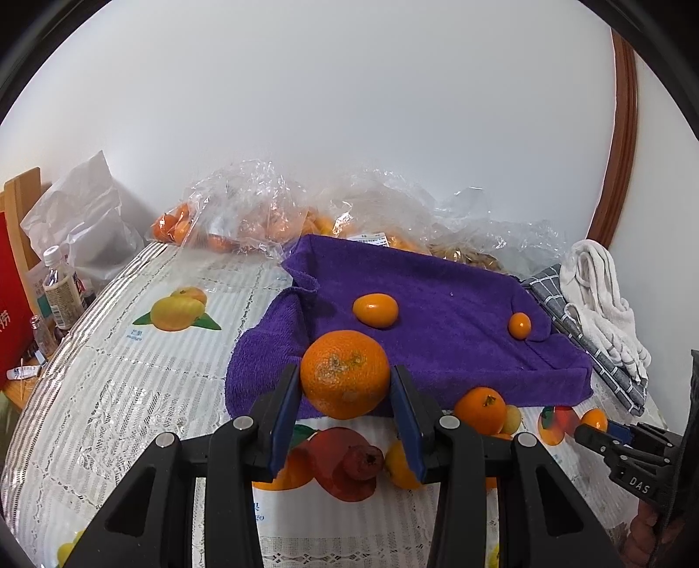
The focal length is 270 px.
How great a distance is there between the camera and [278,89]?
1.037 ft

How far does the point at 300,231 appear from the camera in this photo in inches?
12.83

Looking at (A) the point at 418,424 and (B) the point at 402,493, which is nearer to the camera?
(A) the point at 418,424

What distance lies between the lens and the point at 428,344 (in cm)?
24.5

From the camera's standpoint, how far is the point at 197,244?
301 millimetres

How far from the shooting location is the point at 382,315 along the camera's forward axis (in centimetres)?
23.8

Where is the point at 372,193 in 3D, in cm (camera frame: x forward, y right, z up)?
(37.0, 3.9, 16.1)

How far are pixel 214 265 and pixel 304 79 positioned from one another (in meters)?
0.32

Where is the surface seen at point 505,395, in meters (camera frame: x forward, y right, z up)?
(0.188, 0.135, -0.078)

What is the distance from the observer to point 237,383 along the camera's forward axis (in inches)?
5.86

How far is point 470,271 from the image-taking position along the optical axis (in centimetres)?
35.5

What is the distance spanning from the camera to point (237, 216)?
1.001ft

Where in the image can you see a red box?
(13, 315)

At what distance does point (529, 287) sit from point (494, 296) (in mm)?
101

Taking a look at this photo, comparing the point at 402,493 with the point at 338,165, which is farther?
the point at 338,165

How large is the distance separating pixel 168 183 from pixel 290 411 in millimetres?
493

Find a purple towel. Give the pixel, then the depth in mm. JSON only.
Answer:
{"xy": [441, 323], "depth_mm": 278}

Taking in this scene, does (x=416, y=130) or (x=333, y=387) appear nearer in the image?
(x=333, y=387)

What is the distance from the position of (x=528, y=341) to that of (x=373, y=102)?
42.0 cm
